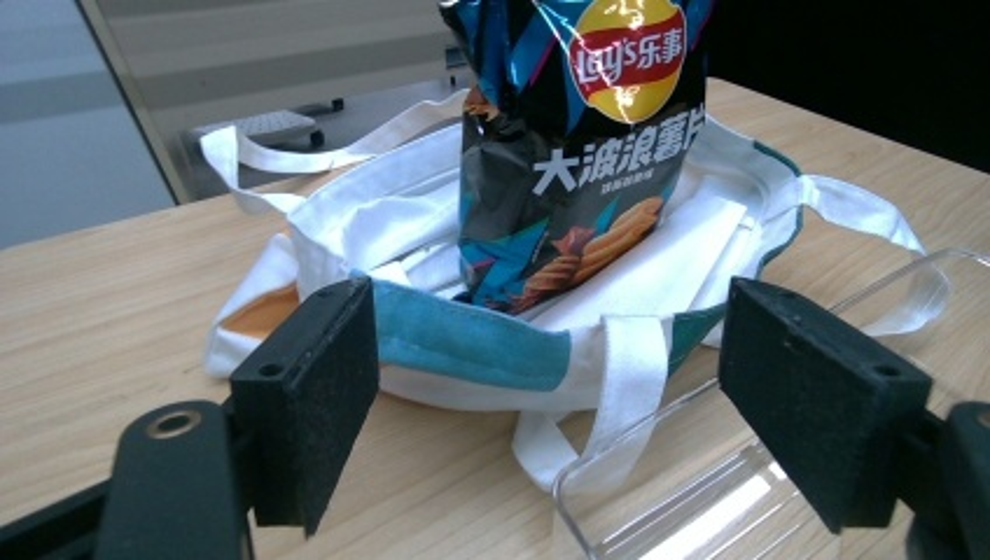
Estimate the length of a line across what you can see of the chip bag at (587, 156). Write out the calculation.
Real size ≈ 11.6 cm
Endpoints: (463, 156), (682, 156)
Apparent size = 682 - 463 = 219 px
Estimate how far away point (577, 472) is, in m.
0.176
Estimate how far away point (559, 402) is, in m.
0.216
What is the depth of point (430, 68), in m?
1.449
